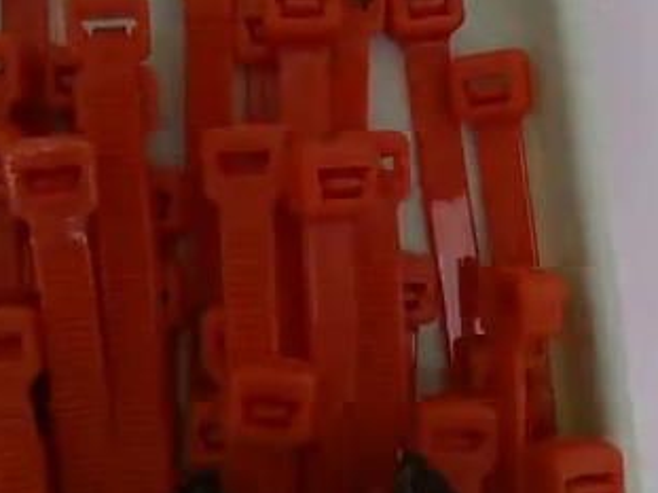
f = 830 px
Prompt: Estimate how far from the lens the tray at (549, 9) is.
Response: 10.2 centimetres

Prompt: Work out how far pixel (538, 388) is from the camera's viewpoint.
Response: 10.1 centimetres

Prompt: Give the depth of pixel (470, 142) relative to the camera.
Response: 10.4 centimetres

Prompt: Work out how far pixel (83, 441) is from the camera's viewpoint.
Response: 9.6 centimetres

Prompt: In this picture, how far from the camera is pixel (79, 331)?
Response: 9.5 centimetres

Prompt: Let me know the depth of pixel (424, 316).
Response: 10.2 centimetres

